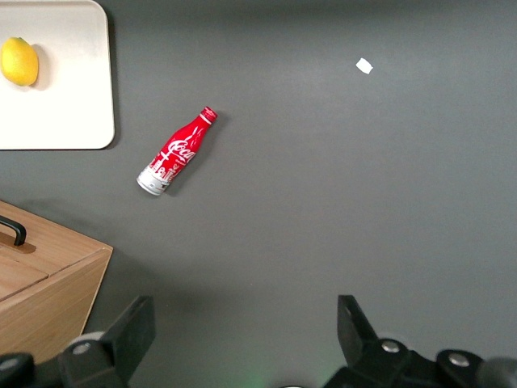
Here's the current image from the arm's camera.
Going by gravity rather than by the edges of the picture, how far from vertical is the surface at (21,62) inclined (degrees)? 27
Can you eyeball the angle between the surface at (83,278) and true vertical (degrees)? 1
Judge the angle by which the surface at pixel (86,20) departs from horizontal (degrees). 1
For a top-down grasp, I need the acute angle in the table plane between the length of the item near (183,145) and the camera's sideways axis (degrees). 48
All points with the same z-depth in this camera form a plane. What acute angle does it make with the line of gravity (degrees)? 84
